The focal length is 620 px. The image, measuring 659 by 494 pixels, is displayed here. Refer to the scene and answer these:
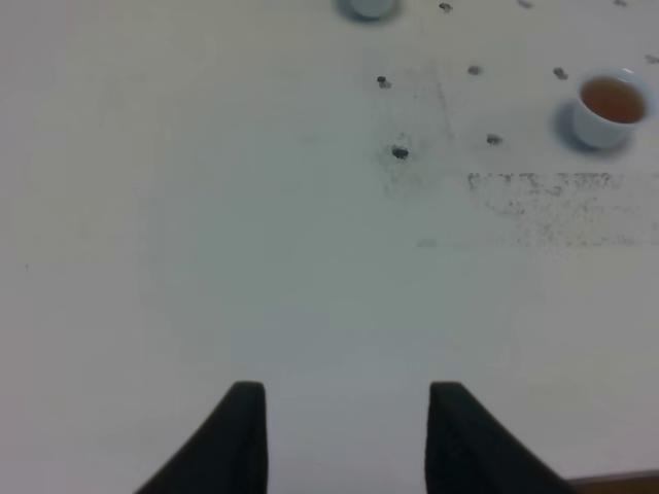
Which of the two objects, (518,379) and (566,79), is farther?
(566,79)

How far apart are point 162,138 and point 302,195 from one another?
96mm

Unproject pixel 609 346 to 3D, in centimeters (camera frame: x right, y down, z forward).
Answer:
(14.2, 4.9, 32.7)

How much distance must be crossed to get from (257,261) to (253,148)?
81 mm

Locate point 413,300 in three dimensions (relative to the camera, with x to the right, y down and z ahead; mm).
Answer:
(42, 26, 336)

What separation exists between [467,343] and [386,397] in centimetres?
5.3

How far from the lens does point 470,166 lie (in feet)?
1.261

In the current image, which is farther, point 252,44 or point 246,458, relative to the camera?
point 252,44

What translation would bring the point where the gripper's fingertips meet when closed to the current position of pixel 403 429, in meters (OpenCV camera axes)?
(0.029, 0.055, 0.176)

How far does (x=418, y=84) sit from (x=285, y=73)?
0.292 ft

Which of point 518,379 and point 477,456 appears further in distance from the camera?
point 518,379

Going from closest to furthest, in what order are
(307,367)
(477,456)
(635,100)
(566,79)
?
(477,456), (307,367), (635,100), (566,79)

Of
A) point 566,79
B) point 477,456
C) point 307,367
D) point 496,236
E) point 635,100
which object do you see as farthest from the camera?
point 566,79

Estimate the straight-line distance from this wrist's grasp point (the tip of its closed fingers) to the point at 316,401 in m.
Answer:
0.187

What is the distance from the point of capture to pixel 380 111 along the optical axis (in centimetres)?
40.5

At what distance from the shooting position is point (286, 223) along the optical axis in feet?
1.173

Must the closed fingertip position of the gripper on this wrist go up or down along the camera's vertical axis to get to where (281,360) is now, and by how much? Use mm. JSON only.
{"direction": "down", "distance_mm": 25}

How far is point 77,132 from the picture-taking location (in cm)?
38.6

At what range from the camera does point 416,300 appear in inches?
13.22

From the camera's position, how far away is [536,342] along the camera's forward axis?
0.326 meters

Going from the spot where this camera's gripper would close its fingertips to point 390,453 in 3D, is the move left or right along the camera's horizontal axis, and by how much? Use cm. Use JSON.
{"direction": "right", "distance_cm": 2.3}

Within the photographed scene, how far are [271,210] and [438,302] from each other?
0.357ft

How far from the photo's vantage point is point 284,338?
32.1 centimetres

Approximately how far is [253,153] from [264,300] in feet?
0.330

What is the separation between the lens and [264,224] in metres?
0.357

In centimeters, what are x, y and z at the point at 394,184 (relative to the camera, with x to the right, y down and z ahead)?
(3.6, -4.0, 37.5)

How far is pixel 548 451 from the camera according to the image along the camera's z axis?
298 mm
